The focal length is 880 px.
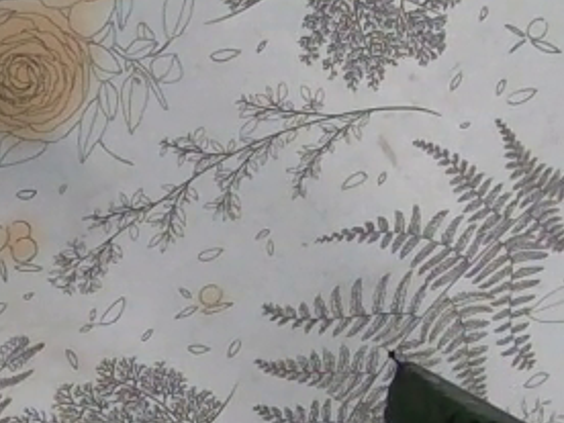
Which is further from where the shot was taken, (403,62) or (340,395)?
(340,395)

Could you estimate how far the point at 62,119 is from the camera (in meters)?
0.255

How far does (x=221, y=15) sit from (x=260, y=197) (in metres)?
0.057

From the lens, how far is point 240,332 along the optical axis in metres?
0.293

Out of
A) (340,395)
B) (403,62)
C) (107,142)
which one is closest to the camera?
(107,142)

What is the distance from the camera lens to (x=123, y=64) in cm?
25.6

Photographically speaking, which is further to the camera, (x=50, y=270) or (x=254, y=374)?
(x=254, y=374)

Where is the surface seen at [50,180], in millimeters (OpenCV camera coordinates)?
(-70, -9, 259)

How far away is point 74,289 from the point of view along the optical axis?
0.888 feet

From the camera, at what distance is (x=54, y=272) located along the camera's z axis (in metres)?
0.267

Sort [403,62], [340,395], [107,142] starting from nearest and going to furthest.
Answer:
[107,142] < [403,62] < [340,395]

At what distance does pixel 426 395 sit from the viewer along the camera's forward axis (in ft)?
0.439

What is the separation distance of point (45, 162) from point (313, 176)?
84 mm

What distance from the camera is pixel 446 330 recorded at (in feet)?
1.038

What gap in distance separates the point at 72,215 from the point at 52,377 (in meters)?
0.055

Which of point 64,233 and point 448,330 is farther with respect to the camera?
point 448,330

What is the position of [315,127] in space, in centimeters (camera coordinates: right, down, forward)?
(0.9, -2.6, 28.0)

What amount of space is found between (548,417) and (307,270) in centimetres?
11.7

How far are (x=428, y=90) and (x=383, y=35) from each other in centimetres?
2.4

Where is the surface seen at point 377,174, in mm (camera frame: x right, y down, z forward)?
(29, -11, 291)

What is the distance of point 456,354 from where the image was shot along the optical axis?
1.052ft

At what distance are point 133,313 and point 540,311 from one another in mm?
145

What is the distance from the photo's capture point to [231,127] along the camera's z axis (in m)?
0.272
